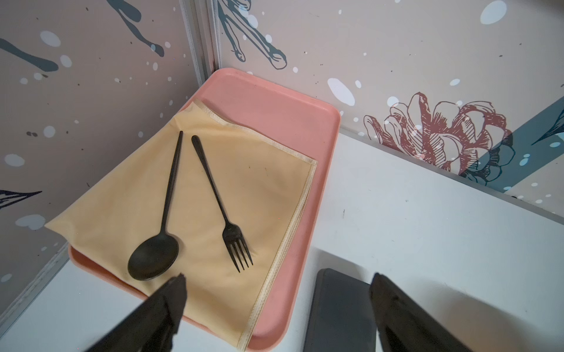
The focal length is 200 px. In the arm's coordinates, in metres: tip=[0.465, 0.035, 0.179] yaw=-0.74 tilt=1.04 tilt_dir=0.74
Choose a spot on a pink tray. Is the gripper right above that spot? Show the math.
Pink tray: at (274, 100)
Going straight down, the gripper lands at: (258, 296)
Error right in the picture ≈ 0.015 m
Error up in the picture ≈ 0.317 m
Picture right, in the arm's axes = (cos(yaw), sin(yaw)) = (cos(-0.74), sin(-0.74)) = (0.738, -0.674)
Picture up, in the arm's axes = (-sin(yaw), cos(yaw)) = (0.674, 0.738)
Move = error right × picture right + error up × picture up = 0.015 × (0.738, -0.674) + 0.317 × (0.674, 0.738) = (0.225, 0.224) m
New position = tip + move = (0.465, 0.035) + (0.225, 0.224) = (0.690, 0.259) m
Length of the move = √(0.225² + 0.224²) = 0.317 m
Lined up (within 0.02 m)? 0.317 ≥ 0.02, so no
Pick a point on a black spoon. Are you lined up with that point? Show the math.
Black spoon: at (154, 259)
Going straight down, the gripper lands at: (258, 296)
Error right in the picture ≈ -0.120 m
Error up in the picture ≈ 0.034 m
Picture right, in the arm's axes = (cos(yaw), sin(yaw)) = (cos(-0.74), sin(-0.74)) = (0.738, -0.674)
Picture up, in the arm's axes = (-sin(yaw), cos(yaw)) = (0.674, 0.738)
Move = error right × picture right + error up × picture up = -0.120 × (0.738, -0.674) + 0.034 × (0.674, 0.738) = (-0.066, 0.106) m
New position = tip + move = (0.465, 0.035) + (-0.066, 0.106) = (0.399, 0.141) m
Length of the move = √((-0.066)² + 0.106²) = 0.125 m
Lined up (within 0.02 m)? 0.125 ≥ 0.02, so no
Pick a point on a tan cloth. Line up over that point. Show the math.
Tan cloth: at (259, 189)
Going straight down, the gripper lands at: (258, 296)
Error right in the picture ≈ -0.005 m
Error up in the picture ≈ 0.129 m
Picture right, in the arm's axes = (cos(yaw), sin(yaw)) = (cos(-0.74), sin(-0.74)) = (0.738, -0.674)
Picture up, in the arm's axes = (-sin(yaw), cos(yaw)) = (0.674, 0.738)
Move = error right × picture right + error up × picture up = -0.005 × (0.738, -0.674) + 0.129 × (0.674, 0.738) = (0.083, 0.099) m
New position = tip + move = (0.465, 0.035) + (0.083, 0.099) = (0.548, 0.134) m
Length of the move = √(0.083² + 0.099²) = 0.129 m
Lined up before the move (within 0.02 m)? 0.129 ≥ 0.02, so no
